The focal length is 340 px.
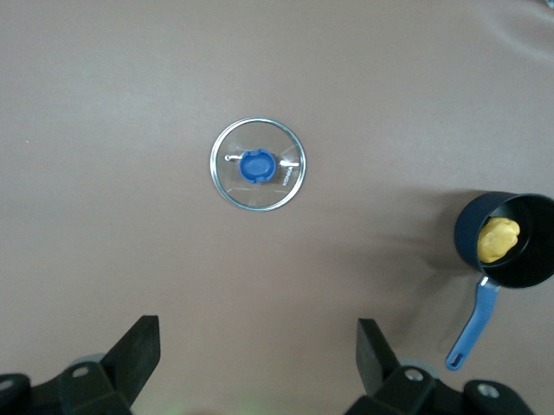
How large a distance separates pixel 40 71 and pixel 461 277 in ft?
2.873

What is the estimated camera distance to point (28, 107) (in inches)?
23.40

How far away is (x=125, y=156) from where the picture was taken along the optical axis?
61.3cm

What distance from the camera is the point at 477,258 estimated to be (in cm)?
57.8

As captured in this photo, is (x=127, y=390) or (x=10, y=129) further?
(x=10, y=129)

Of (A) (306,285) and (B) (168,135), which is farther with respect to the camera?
(A) (306,285)

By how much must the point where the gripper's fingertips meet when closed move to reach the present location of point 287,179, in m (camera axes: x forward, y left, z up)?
(0.462, -0.025, 0.122)

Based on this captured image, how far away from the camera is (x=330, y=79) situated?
0.599 m

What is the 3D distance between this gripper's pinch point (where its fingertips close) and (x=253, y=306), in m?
0.521

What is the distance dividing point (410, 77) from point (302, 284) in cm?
43.6

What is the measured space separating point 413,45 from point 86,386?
0.672 meters

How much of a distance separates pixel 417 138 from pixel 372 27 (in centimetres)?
21.4

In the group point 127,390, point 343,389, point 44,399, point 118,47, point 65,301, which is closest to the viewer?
point 44,399

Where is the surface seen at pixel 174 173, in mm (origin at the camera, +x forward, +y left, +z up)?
(620, 195, 70)

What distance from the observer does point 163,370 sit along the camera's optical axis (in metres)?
0.687

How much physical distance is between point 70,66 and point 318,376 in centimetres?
76.0

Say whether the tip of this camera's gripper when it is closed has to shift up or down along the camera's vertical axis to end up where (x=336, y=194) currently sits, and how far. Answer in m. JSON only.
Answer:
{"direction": "up", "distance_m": 0.095}

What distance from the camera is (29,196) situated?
621mm

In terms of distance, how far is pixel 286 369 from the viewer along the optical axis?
0.693 meters

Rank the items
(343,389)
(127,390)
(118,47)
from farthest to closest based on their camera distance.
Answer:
(343,389) > (118,47) > (127,390)

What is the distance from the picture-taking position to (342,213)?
640mm

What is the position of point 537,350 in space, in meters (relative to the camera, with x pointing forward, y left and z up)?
(0.698, -0.540, -0.293)

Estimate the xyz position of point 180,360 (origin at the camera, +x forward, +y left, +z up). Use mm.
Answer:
(684, 204, -306)

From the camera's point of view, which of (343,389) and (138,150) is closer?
(138,150)

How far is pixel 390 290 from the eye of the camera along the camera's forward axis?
669mm

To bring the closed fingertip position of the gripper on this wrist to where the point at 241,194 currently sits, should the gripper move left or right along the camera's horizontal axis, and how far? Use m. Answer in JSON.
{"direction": "left", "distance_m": 0.062}

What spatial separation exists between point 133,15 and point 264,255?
485 millimetres
